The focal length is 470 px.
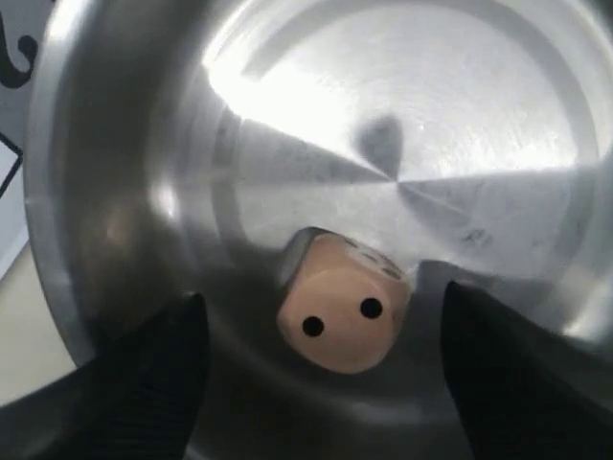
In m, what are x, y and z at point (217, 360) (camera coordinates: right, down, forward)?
(-0.027, 0.045, 0.144)

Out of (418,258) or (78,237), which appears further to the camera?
(418,258)

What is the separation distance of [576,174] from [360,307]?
0.078 meters

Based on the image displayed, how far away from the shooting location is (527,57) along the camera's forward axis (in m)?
0.137

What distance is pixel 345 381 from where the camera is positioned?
151mm

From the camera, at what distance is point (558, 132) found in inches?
5.48

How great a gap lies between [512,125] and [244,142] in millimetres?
80

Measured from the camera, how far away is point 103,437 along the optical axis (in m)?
0.064

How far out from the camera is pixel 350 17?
139 mm

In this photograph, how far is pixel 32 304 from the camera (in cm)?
16.0

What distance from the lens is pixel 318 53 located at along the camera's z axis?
0.141 meters

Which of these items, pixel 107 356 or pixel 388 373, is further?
pixel 388 373

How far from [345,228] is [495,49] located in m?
0.068

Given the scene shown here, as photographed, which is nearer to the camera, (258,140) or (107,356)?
(107,356)

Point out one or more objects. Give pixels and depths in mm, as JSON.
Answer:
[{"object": "die", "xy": [339, 307], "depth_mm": 119}]

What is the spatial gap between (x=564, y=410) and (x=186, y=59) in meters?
0.122

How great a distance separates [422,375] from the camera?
15.1cm

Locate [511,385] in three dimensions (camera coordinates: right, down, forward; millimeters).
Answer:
(35, 30, 81)
